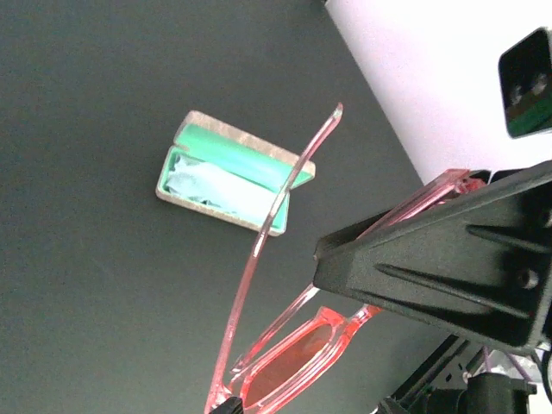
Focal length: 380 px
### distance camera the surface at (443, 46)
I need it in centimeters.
66.7 centimeters

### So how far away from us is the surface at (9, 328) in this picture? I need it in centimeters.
32.9 centimeters

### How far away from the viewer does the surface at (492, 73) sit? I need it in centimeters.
61.3 centimeters

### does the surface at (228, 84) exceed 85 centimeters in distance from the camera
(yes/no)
No

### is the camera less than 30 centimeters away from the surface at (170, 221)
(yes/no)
No

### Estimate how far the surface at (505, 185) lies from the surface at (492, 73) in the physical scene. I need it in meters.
0.618 meters

